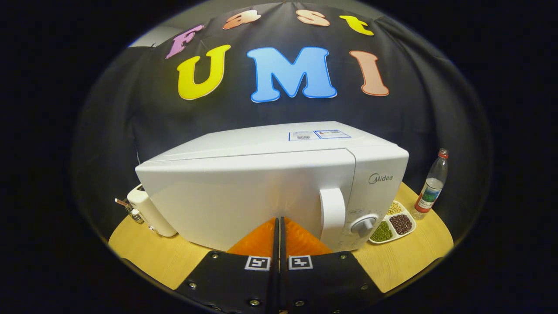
Question: What's the depth to the control knob located at (x=364, y=224)? In centimetres, please.
Answer: The camera is 14.8 cm from the control knob located at (x=364, y=224).

Question: What's the depth to the point at (x=290, y=80)? In centimetres, please.
Answer: The camera is 47.9 cm from the point at (x=290, y=80).

Question: What's the depth to the microwave located at (x=261, y=183)? In centimetres, please.
Answer: The camera is 13.0 cm from the microwave located at (x=261, y=183).

